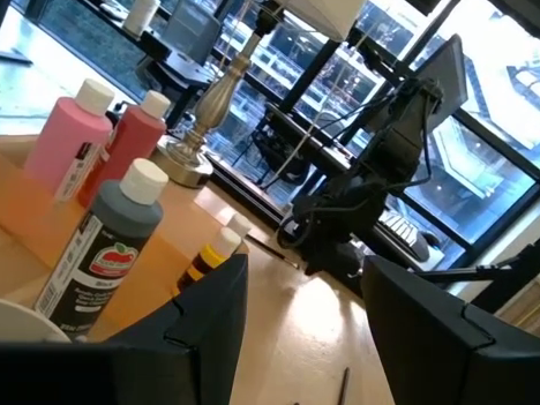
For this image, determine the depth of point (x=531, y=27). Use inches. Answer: 120.3 inches
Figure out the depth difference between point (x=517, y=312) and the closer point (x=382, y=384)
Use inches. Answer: 104.2 inches
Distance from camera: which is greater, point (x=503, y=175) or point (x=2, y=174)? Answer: point (x=503, y=175)
